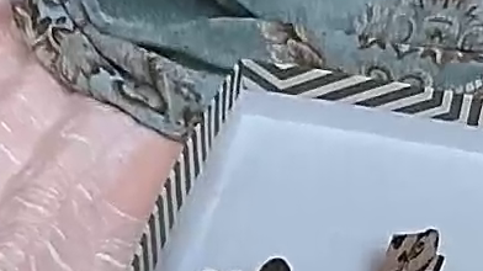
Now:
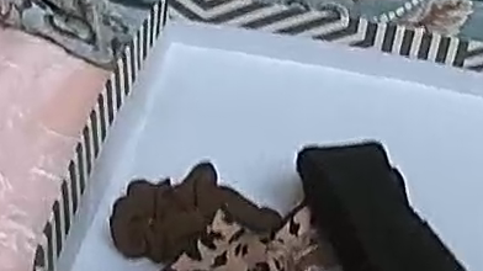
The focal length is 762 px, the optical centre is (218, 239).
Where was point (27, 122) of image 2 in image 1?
[93, 202]
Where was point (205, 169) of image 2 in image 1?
[278, 266]
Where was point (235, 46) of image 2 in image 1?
[313, 119]
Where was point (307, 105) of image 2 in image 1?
[389, 186]
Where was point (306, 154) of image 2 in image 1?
[393, 246]
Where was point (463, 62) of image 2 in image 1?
out of view
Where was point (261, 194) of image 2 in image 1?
out of view
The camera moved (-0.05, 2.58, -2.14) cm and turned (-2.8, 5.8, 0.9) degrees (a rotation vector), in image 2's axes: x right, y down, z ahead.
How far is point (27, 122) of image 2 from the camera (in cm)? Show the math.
Match in image 1: (93, 202)
Lens distortion: too large to triangulate
Depth ~ 38.9 cm
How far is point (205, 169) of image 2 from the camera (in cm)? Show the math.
Match in image 1: (278, 266)
Lens distortion: small
With the camera's turn undone = (278, 266) rotated by (2.8, -5.8, -0.9) degrees = (201, 228)
Parallax in y = 228 - 169 = 59 px
Pixels from centre = 228 - 239 = -11 px
Depth = (focal length * move down - pixels from centre * move ahead) / parallax = (762 * 2.58 - (-11) * (-2.14)) / 59 = (1965.96 - 23.54) / 59 = 1942.42 / 59 = 32.9 cm
